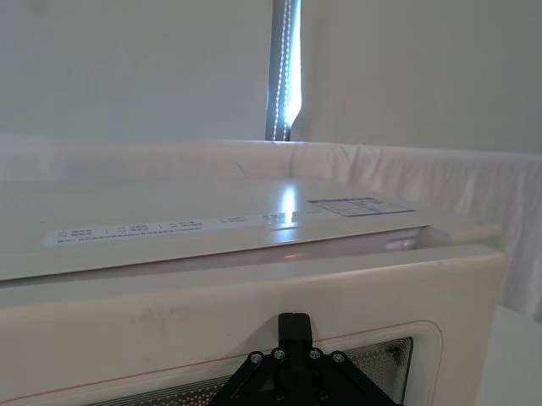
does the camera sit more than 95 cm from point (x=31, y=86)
No.

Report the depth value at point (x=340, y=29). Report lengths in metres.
About 0.774 m.

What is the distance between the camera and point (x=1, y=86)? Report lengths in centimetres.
About 55.2 cm.

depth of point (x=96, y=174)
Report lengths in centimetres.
About 43.4 cm.

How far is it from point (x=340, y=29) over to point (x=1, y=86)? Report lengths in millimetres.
About 680 mm.

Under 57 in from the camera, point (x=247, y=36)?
Yes.

